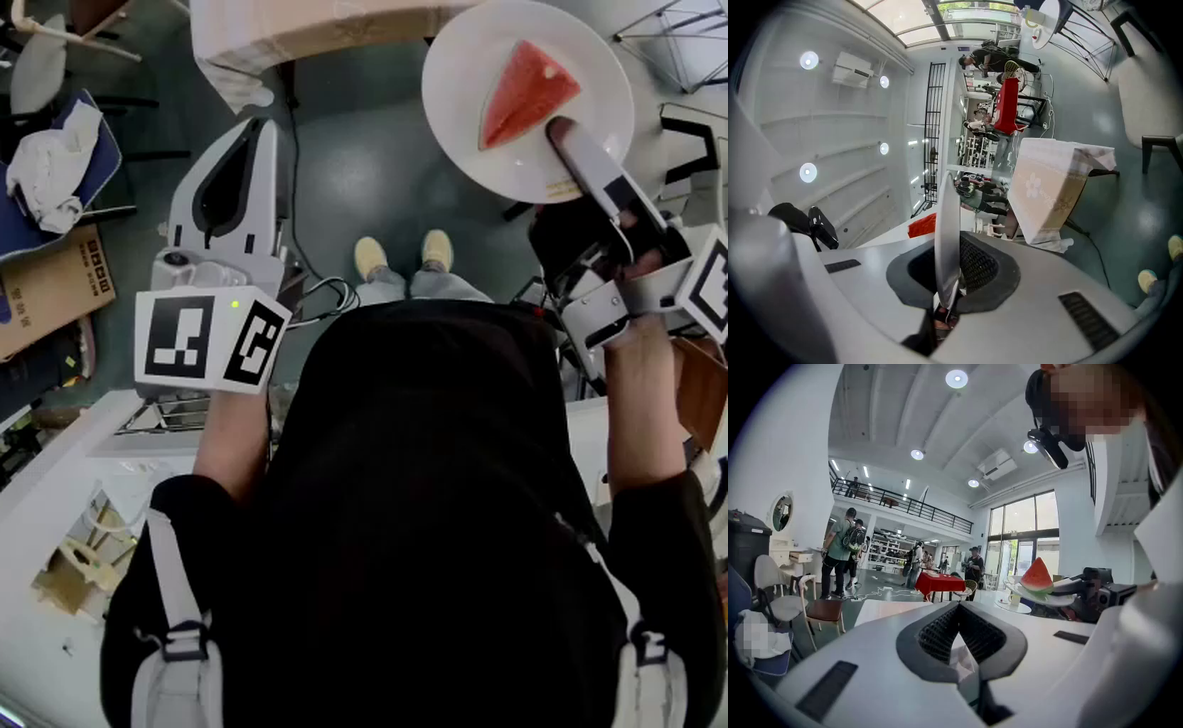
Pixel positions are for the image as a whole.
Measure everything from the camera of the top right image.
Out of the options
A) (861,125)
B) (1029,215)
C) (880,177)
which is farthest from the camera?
(880,177)

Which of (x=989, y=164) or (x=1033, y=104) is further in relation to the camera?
(x=989, y=164)

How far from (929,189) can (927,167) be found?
4.353 ft

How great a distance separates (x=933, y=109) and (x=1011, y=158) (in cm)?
441.0

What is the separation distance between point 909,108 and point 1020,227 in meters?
6.71

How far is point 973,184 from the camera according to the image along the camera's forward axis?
97.18 inches

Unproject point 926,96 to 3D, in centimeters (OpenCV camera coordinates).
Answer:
(-156.7, -416.3, 456.1)

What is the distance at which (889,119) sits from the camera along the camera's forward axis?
5.15 m

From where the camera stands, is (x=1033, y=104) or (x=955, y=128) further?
(x=955, y=128)

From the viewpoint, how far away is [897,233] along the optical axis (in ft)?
8.43

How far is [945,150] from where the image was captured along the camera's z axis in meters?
5.22

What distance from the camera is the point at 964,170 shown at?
5.37m

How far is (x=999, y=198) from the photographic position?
2.50 m

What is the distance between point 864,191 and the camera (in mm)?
4668

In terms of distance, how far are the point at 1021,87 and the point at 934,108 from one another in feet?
15.05

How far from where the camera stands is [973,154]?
5432 mm

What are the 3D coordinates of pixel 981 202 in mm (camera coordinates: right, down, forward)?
(552, 553, 2424)
